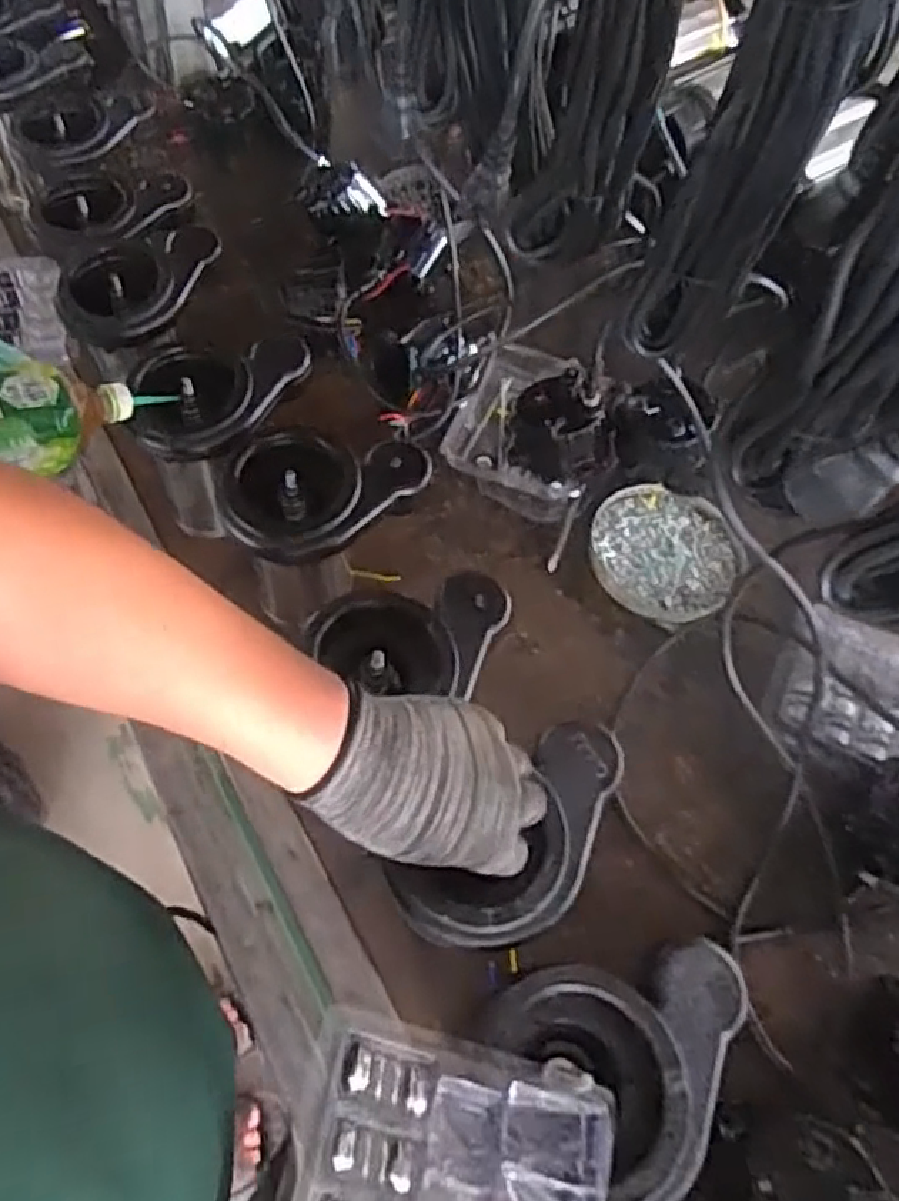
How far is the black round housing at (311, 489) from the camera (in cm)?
71.2
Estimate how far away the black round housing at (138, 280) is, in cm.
85.2
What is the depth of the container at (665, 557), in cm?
86.0
